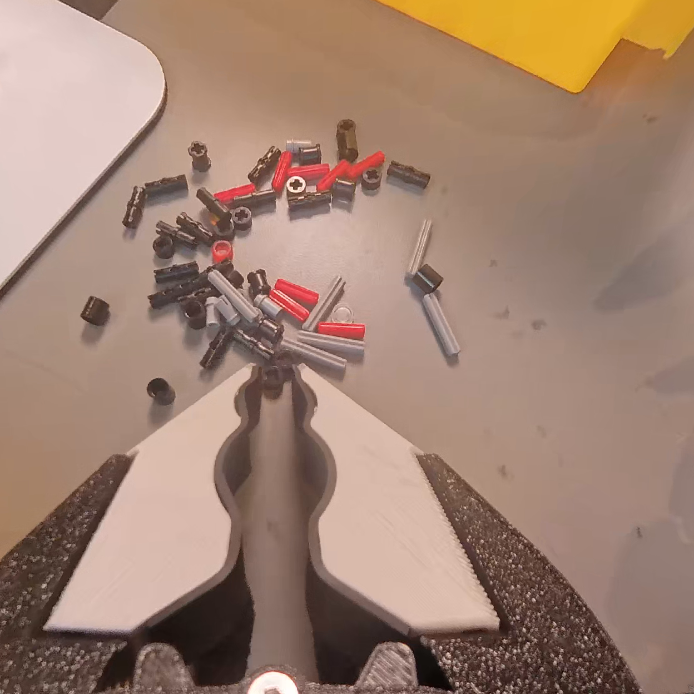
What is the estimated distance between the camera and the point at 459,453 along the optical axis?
0.150m

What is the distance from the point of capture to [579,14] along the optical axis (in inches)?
7.39

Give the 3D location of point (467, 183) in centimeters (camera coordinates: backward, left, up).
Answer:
(-19.2, -4.3, 5.9)

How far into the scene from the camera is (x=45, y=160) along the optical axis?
17.5cm

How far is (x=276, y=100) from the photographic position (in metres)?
0.200

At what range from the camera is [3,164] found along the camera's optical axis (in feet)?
0.563

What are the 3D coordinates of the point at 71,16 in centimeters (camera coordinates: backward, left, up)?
(-20.4, 12.1, 14.0)

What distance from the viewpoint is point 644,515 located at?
0.147m

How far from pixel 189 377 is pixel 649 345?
158 mm

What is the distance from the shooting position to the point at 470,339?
0.546 ft

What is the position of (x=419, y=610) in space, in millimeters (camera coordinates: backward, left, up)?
(-63, -10, -39)

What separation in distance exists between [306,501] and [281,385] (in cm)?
4.0

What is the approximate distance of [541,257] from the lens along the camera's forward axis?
0.182m

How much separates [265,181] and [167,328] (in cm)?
7.1

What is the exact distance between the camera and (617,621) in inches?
5.26
